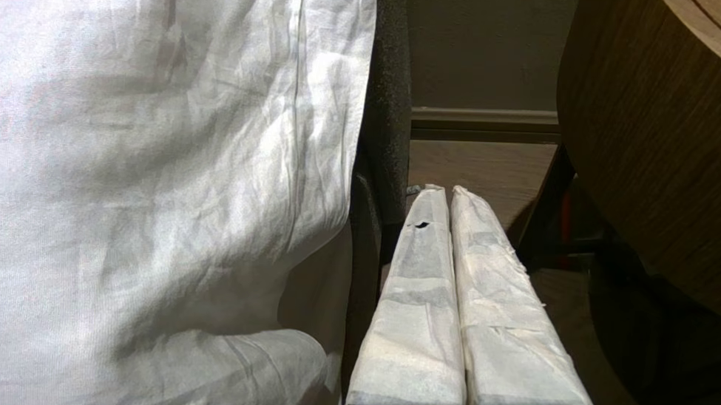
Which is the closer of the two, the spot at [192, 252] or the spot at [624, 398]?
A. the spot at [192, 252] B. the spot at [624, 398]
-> A
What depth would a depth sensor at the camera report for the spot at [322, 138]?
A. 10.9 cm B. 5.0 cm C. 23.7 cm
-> C
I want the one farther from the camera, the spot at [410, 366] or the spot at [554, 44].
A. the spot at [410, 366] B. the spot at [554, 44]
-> B
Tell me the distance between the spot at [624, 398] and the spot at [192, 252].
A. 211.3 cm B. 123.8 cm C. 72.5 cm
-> C
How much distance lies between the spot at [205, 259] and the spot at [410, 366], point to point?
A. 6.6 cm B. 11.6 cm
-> B
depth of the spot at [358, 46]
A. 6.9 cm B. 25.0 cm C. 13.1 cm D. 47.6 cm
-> B
